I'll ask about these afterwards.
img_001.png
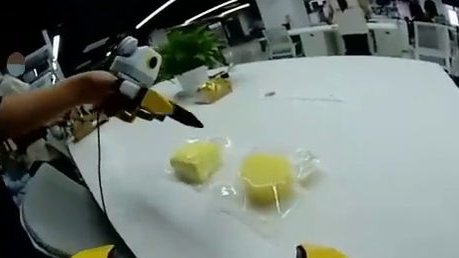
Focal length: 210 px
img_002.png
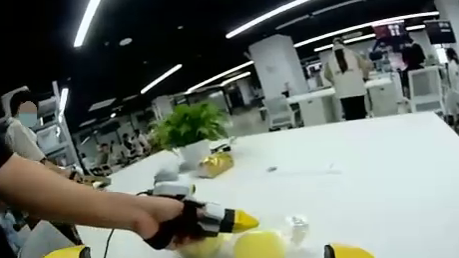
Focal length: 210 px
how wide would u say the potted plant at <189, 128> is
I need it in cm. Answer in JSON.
{"estimate_cm": 29.0}

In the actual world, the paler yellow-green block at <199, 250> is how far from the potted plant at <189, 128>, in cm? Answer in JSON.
{"estimate_cm": 65.4}

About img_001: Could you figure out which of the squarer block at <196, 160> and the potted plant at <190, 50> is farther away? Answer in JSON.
{"estimate": "potted plant"}

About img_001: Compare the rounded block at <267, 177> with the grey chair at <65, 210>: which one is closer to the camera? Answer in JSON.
{"estimate": "rounded block"}

